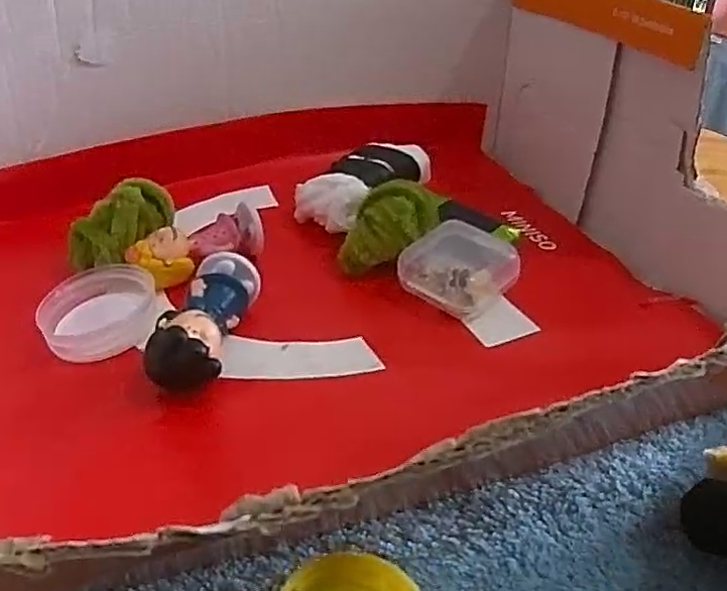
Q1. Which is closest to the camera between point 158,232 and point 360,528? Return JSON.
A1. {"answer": "point 360,528"}

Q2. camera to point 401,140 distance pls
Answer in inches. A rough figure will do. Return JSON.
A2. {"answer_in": 12}

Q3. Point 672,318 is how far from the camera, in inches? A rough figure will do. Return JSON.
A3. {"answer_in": 8}

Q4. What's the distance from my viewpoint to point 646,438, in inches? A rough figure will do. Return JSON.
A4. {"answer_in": 7}

